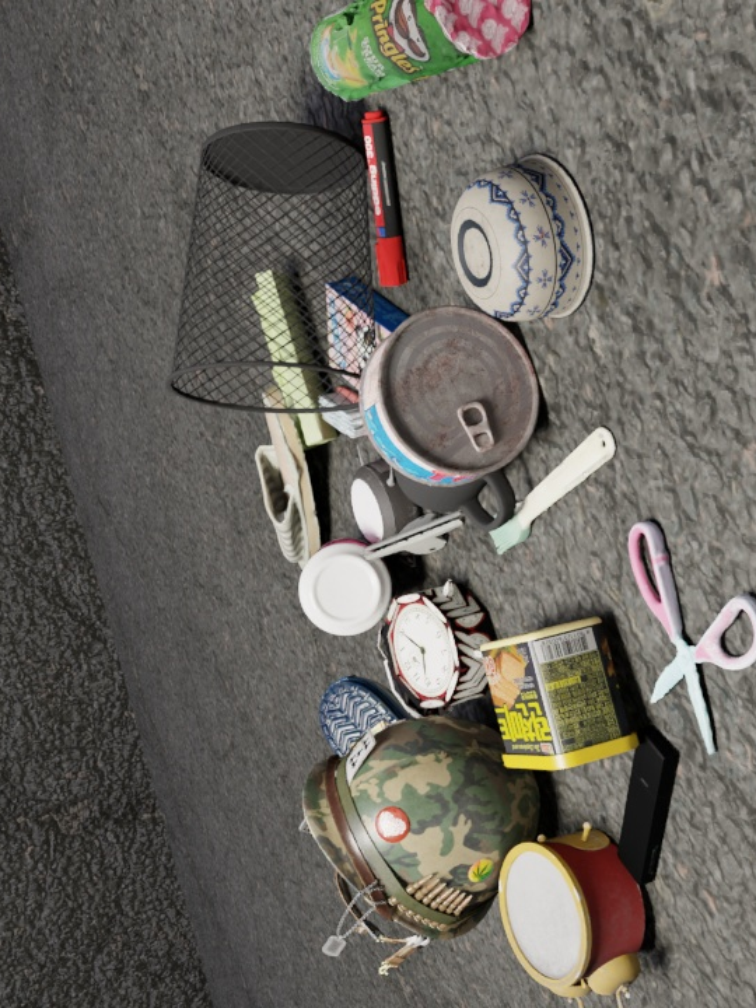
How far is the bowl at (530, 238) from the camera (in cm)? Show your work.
Edges: (522, 156), (521, 322)
Real size ≈ 11.6 cm
Apparent size = sqrt((522 - 521)^2 + (322 - 156)^2) = 166 px
Focal length ≈ 1280 px
Depth = focal length * real size / apparent size = 1280 * 11.6 / 166 = 89.4 cm
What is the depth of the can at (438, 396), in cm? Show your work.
Edges: (359, 396), (540, 396)
Real size ≈ 13.6 cm
Apparent size = 540 - 359 = 181 px
Depth = focal length * real size / apparent size = 1280 * 13.6 / 181 = 96.2 cm
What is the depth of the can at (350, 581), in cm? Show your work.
Edges: (344, 539), (344, 635)
Real size ≈ 9.6 cm
Apparent size = 635 - 539 = 96 px
Depth = focal length * real size / apparent size = 1280 * 9.6 / 96 = 128.0 cm
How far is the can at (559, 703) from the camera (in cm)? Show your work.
Edges: (540, 629), (574, 767)
Real size ≈ 11.1 cm
Apparent size = sqrt((574 - 540)^2 + (767 - 629)^2) = 142 px
Depth = focal length * real size / apparent size = 1280 * 11.1 / 142 = 100.1 cm
